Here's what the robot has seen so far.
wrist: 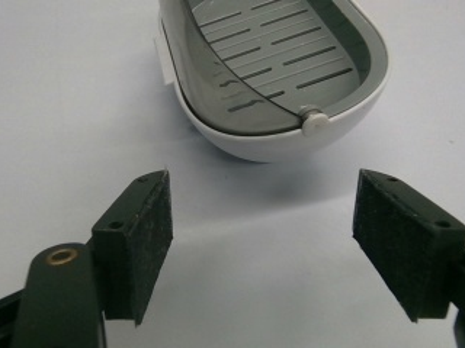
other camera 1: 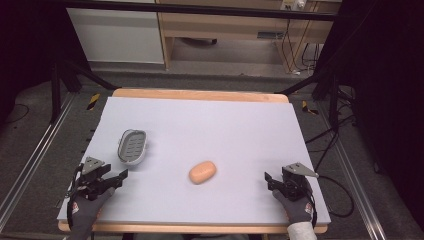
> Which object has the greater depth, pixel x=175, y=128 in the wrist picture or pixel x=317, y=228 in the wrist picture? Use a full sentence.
Of pixel x=175, y=128 in the wrist picture and pixel x=317, y=228 in the wrist picture, the more distant from the viewpoint is pixel x=175, y=128 in the wrist picture.
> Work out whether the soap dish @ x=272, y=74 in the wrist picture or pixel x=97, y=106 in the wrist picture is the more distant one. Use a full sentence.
Looking at the soap dish @ x=272, y=74 in the wrist picture and pixel x=97, y=106 in the wrist picture, the one further back is pixel x=97, y=106 in the wrist picture.
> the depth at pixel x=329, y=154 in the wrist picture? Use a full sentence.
The range from the camera to pixel x=329, y=154 in the wrist picture is 16.5 cm.
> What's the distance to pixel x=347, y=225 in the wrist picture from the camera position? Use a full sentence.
Pixel x=347, y=225 in the wrist picture appears at a camera distance of 14.2 cm.
